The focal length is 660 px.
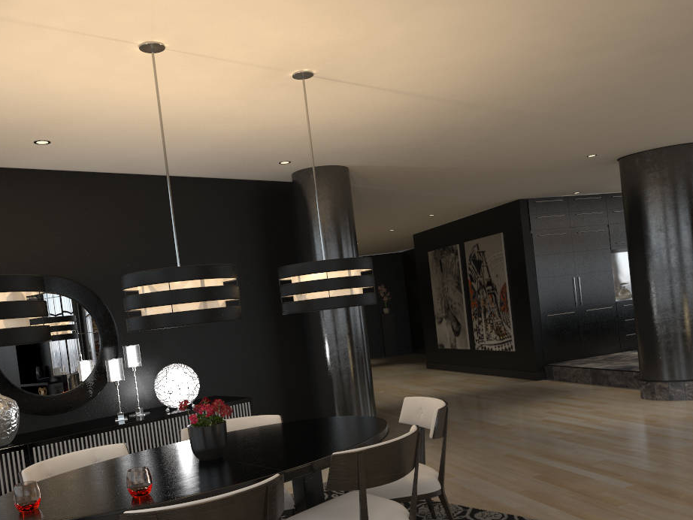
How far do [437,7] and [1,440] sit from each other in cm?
370

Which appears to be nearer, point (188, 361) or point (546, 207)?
point (188, 361)

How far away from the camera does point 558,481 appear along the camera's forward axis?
4645 millimetres

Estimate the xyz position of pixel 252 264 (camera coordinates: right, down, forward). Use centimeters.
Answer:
(-90, 4, 633)

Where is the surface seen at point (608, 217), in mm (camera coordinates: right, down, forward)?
(4101, -653, 10540)

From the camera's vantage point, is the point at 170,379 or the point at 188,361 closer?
the point at 170,379

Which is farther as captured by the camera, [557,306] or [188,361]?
[557,306]

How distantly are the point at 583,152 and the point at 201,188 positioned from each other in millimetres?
3905

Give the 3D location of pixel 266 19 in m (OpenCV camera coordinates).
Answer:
(-0.36, -1.07, 3.10)

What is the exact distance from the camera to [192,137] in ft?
15.8

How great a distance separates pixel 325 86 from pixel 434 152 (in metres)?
2.31

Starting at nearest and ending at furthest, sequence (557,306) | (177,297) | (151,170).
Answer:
(177,297), (151,170), (557,306)

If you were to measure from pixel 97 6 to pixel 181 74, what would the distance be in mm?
841

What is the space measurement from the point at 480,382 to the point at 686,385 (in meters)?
3.72

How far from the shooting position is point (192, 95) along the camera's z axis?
3.97 m

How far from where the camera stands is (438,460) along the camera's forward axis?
565 cm

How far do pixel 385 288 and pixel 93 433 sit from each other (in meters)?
13.5

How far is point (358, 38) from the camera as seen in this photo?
11.3 feet

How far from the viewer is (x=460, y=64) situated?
3.98 m

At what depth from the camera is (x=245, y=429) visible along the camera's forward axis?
3.83 meters

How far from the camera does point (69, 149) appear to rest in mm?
4757

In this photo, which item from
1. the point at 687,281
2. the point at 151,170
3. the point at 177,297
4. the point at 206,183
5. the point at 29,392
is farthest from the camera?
the point at 687,281

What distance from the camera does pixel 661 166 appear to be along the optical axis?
23.9 ft
